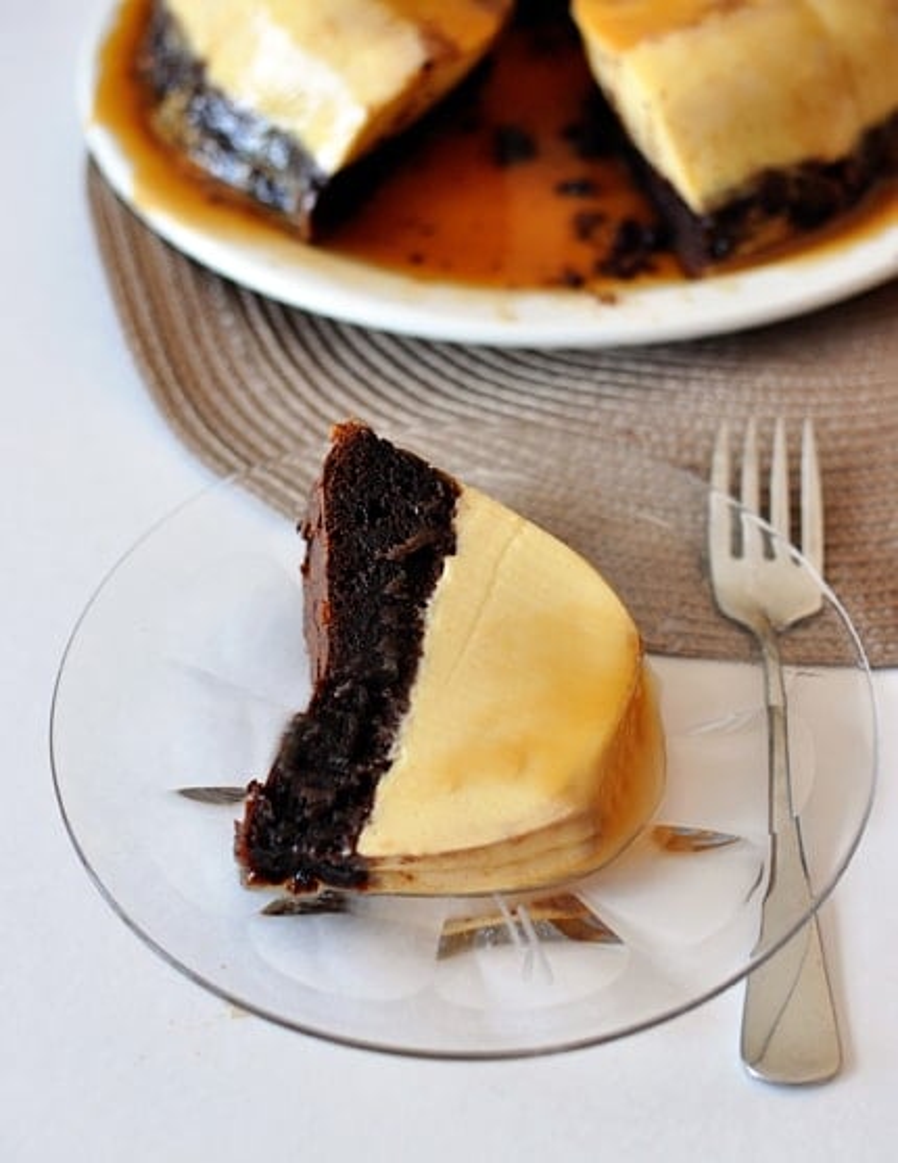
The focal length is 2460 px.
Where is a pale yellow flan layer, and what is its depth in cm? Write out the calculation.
Pixel: (516, 723)
Endpoints: (487, 890), (550, 539)
Apparent size = sqrt((550 - 487)**2 + (890 - 539)**2) = 357 px
Actual size ~ 8.1 cm
Depth = focal length * actual size / apparent size = 2460 * 8.1 / 357 = 55.8 cm
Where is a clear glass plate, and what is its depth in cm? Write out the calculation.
Pixel: (479, 957)
Endpoints: (53, 744), (867, 807)
Apparent size = sqrt((867 - 53)**2 + (807 - 744)**2) = 816 px
Actual size ~ 18.8 cm
Depth = focal length * actual size / apparent size = 2460 * 18.8 / 816 = 56.7 cm
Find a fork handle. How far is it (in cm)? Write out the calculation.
Pixel: (796, 965)
Endpoints: (771, 635), (792, 1082)
Apparent size = sqrt((792 - 771)**2 + (1082 - 635)**2) = 447 px
Actual size ~ 9.9 cm
Depth = focal length * actual size / apparent size = 2460 * 9.9 / 447 = 54.5 cm
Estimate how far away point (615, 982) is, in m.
0.530
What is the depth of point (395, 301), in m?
0.734
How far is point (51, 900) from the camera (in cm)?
58.9
